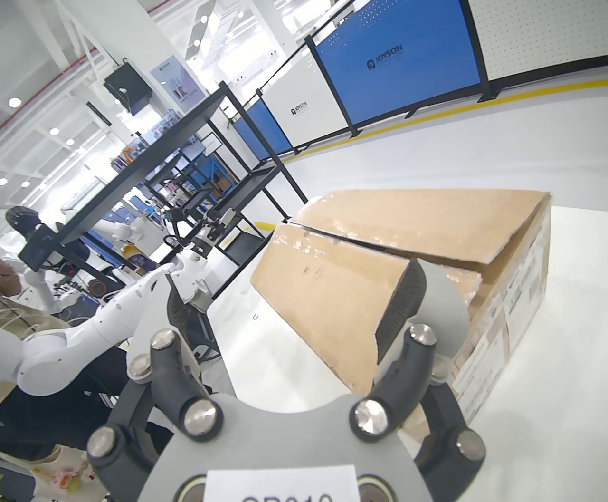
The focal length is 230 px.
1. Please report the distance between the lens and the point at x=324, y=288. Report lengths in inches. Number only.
10.3
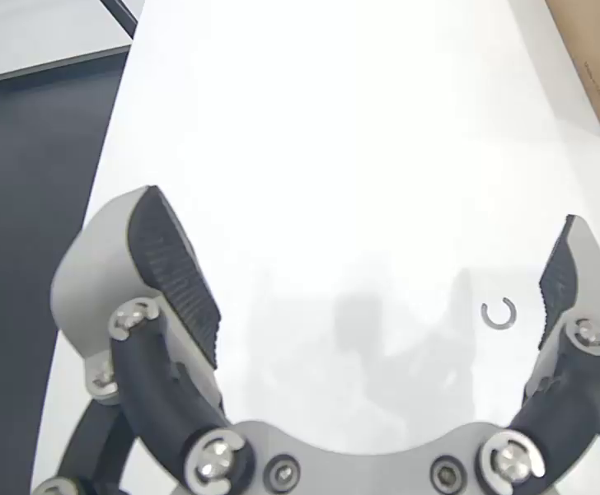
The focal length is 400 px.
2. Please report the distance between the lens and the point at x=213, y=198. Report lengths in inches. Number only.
11.0
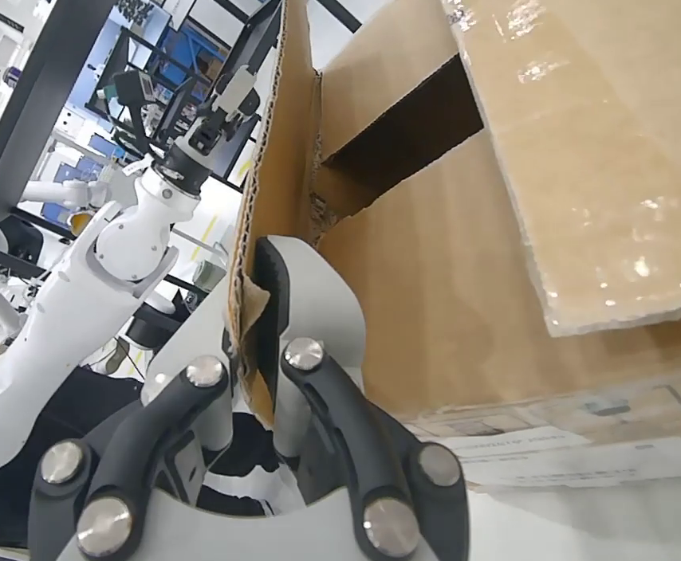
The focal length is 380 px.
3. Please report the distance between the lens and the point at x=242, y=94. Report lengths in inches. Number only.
13.8
